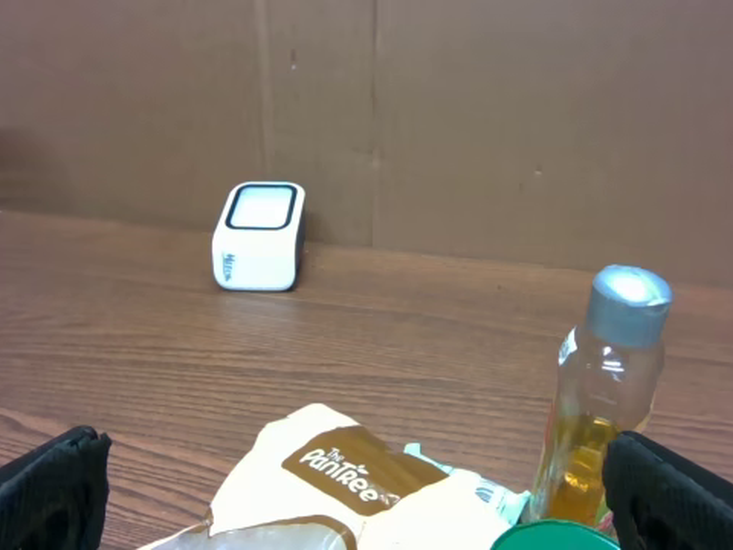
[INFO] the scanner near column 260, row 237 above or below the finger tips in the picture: above
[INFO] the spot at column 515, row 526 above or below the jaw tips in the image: below
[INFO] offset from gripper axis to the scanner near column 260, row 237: left by 11.6 centimetres, down by 11.2 centimetres
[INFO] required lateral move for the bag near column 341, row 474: left
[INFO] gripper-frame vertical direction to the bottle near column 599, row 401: down
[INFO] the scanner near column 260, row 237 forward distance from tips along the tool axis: 41.9 centimetres
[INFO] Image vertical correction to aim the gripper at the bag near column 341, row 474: down
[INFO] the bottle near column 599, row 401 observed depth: 21.2 centimetres
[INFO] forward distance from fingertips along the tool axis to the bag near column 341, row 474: 11.2 centimetres
